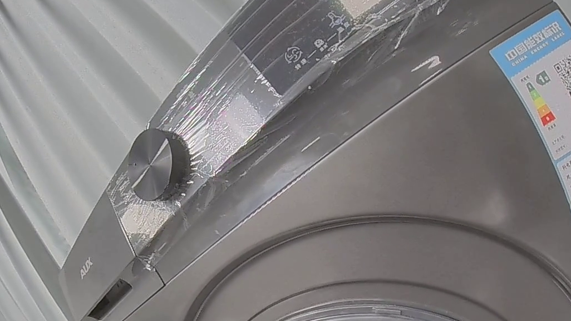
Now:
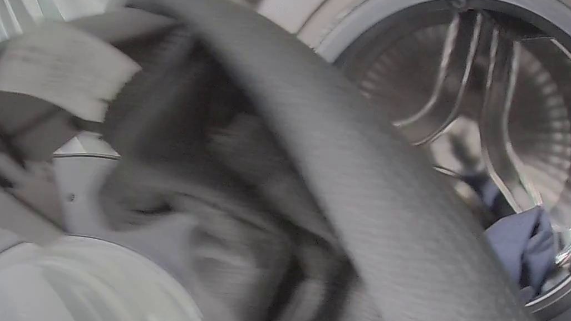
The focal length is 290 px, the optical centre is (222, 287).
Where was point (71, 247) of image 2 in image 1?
out of view
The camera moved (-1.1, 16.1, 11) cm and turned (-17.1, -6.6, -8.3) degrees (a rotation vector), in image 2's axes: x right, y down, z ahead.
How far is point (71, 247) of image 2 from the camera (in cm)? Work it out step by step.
In image 1: out of view, so can't triangulate
Depth by eye: about 25.6 cm
